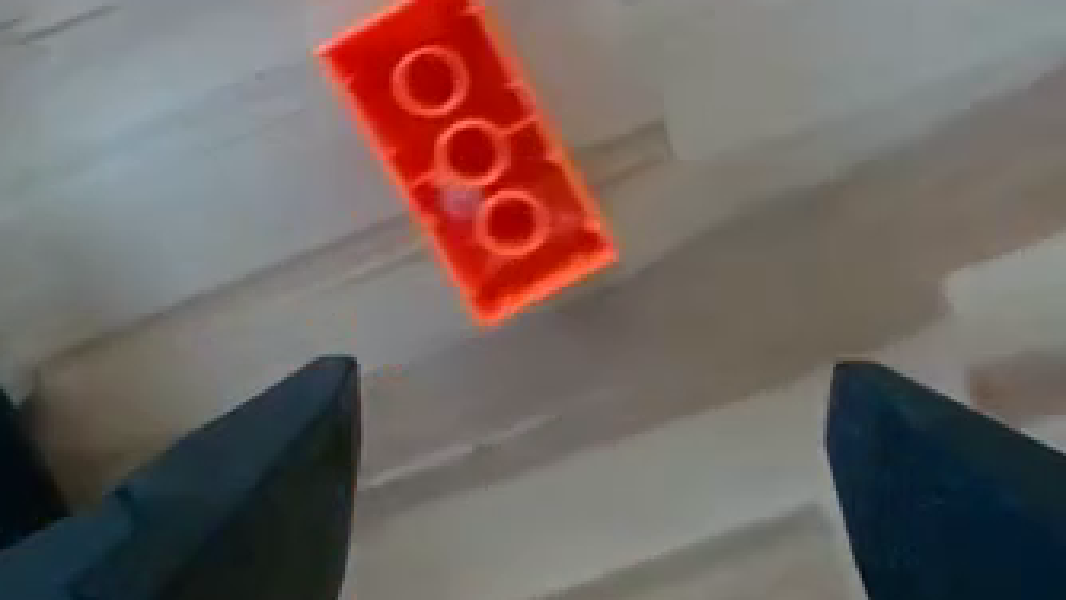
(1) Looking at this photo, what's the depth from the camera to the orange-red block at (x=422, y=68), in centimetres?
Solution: about 19.9 cm
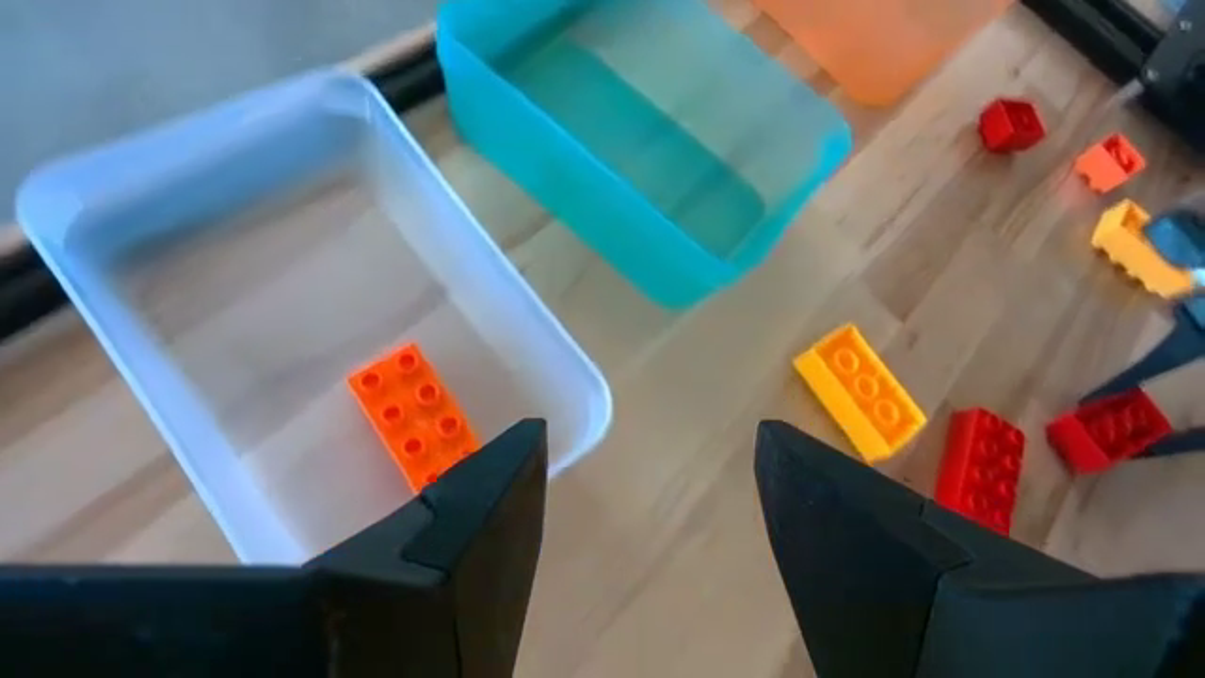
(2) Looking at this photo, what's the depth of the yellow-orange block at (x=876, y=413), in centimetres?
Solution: about 30.8 cm
